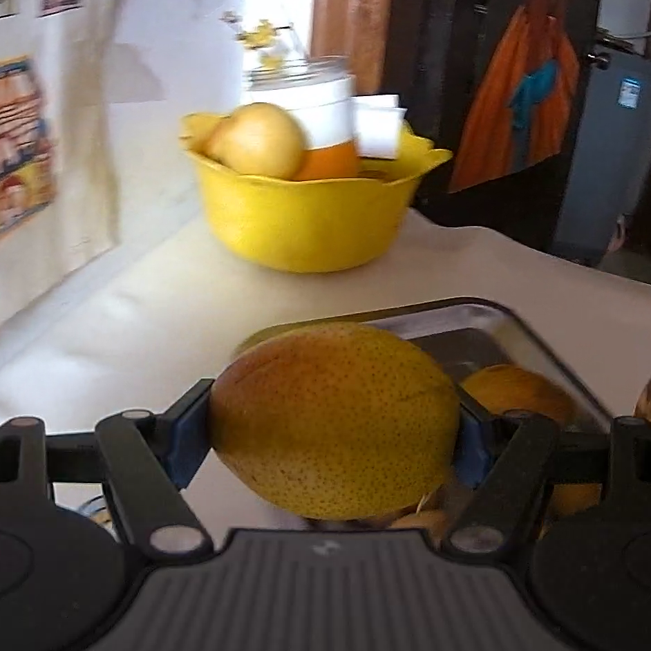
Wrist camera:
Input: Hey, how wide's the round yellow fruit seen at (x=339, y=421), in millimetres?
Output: approx. 60 millimetres
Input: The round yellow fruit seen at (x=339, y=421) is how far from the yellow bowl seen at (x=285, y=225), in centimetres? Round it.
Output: approx. 26 centimetres
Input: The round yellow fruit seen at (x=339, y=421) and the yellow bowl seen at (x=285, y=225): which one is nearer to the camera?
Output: the round yellow fruit
